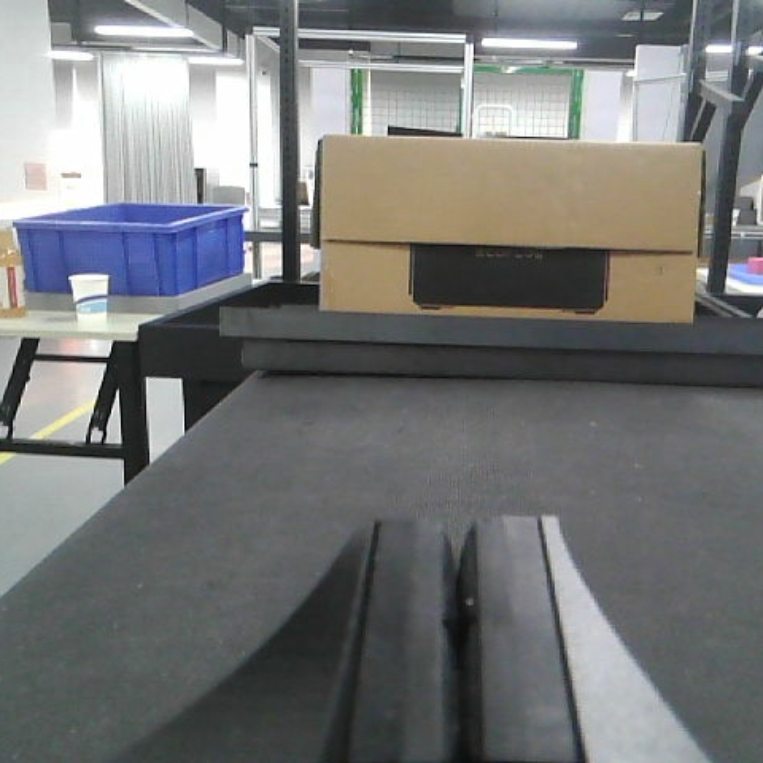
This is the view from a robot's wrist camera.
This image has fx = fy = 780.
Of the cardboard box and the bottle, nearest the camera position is the cardboard box.
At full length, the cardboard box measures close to 1.5 feet.
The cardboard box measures 0.7 feet across.
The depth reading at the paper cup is 4.7 feet.
